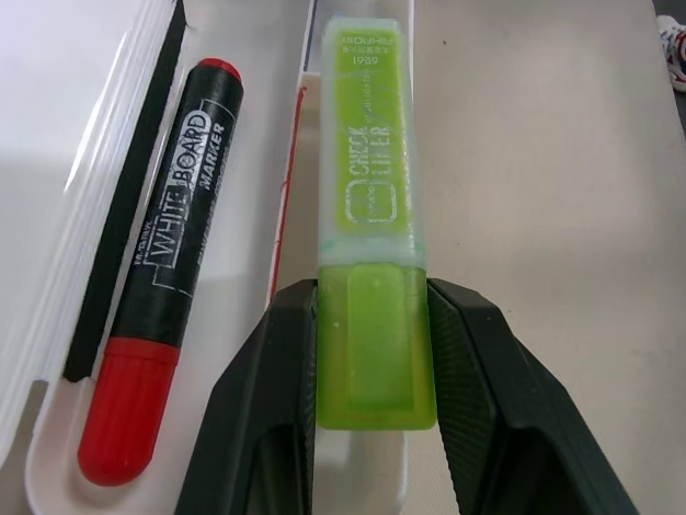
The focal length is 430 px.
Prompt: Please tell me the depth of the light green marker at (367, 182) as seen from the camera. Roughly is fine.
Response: Its depth is about 4 inches.

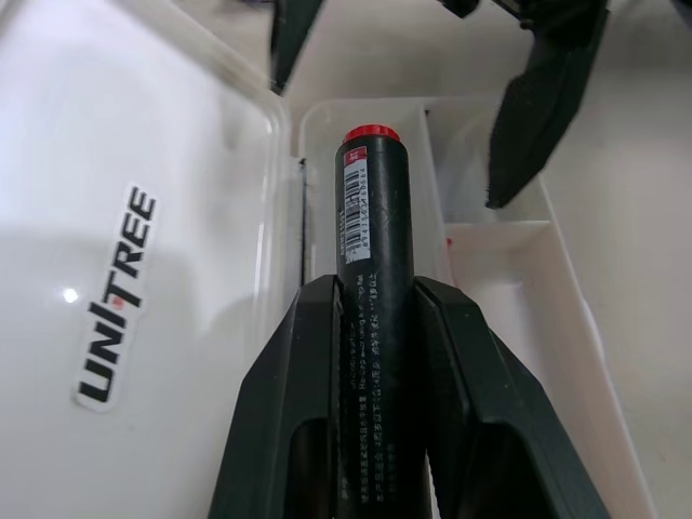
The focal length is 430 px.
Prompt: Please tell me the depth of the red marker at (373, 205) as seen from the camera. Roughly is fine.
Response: Its depth is about 4 inches.

